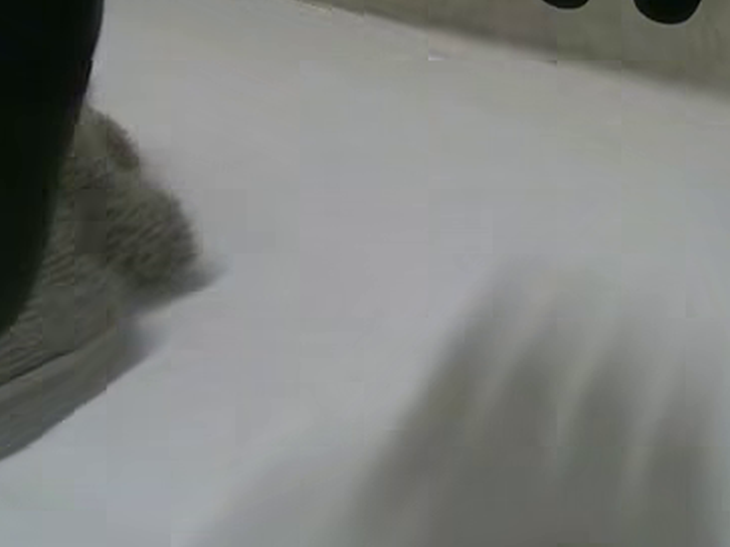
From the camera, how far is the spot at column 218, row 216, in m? 0.333 metres.
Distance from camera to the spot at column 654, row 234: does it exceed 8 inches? Yep.
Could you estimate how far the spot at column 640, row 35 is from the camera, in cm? 60.1 centimetres.
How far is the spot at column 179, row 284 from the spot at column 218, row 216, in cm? 5.4 centimetres.
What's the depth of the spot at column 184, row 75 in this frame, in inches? 19.2 inches.
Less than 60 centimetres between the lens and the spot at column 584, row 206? Yep.
